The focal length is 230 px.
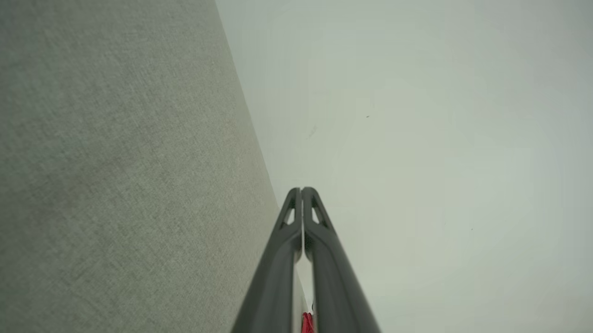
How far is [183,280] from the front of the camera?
0.566 feet

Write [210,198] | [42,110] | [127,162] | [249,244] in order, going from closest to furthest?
[42,110] → [127,162] → [210,198] → [249,244]

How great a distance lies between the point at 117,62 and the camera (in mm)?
140

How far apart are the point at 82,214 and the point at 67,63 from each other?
0.078 m

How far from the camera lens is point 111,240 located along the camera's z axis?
0.126 metres

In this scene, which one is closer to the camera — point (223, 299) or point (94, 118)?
point (94, 118)

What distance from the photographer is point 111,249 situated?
0.410ft

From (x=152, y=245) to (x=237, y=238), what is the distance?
0.395ft

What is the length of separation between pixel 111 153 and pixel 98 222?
0.039 meters

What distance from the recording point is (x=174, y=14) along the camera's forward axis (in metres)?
0.203

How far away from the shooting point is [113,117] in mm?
133

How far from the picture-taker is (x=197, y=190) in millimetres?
200

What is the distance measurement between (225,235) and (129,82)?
0.161m

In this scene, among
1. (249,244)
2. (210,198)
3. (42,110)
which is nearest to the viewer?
(42,110)

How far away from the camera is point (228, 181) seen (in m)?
0.258

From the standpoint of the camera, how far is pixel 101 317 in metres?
0.116

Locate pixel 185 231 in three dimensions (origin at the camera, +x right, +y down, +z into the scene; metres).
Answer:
(-0.085, 0.056, 0.180)

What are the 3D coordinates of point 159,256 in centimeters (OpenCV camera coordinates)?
(-9.1, 6.5, 15.4)

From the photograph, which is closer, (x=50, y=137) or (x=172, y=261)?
(x=50, y=137)

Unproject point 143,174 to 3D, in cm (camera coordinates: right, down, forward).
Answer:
(-9.8, 0.9, 15.0)

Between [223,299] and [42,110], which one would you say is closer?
[42,110]

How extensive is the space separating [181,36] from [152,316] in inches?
8.85

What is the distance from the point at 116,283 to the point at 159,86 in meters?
0.134
